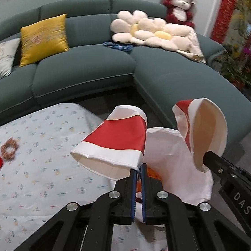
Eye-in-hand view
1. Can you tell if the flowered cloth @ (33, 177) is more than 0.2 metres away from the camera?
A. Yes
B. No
A
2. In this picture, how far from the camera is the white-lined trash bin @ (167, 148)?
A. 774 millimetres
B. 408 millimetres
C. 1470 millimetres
B
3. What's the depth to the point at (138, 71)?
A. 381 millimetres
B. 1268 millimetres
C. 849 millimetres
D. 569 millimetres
C
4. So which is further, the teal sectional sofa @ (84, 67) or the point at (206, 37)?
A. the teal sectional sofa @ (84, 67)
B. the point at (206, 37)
B
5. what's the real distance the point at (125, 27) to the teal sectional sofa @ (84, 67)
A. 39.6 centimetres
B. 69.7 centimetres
B
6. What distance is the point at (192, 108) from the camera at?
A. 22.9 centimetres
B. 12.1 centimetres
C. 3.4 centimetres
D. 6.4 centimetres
B
